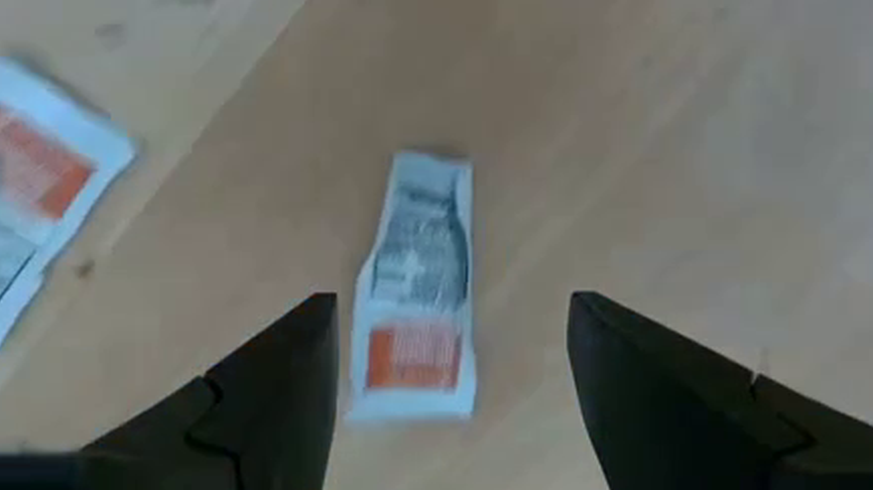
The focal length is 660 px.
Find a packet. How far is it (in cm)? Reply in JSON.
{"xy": [414, 323], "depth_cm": 13.9}
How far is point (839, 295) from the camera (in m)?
0.140
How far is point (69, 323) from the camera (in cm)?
13.7
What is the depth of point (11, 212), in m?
0.126
